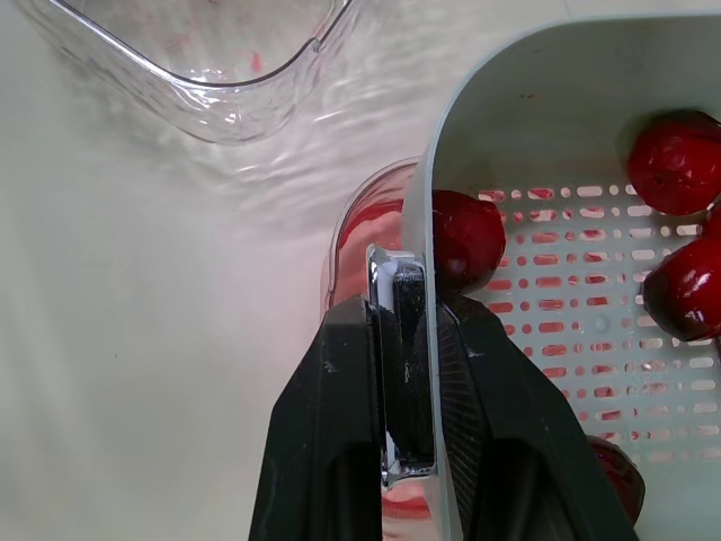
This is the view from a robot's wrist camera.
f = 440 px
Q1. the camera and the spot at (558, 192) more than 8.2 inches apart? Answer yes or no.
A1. no

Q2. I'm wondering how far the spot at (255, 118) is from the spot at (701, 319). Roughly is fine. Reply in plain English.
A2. Approximately 8 inches.

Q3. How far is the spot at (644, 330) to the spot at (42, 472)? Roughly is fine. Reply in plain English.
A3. approx 10 inches

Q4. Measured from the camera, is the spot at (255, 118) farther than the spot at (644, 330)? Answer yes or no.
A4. yes

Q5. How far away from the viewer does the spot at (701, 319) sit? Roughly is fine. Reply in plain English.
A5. It's 5 inches away.

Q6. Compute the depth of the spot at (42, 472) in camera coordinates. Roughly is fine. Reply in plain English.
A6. Close to 8 inches.

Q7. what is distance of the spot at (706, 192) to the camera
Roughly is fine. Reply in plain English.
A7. About 5 inches.

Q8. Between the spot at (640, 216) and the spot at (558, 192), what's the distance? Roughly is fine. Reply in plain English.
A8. 1 inch

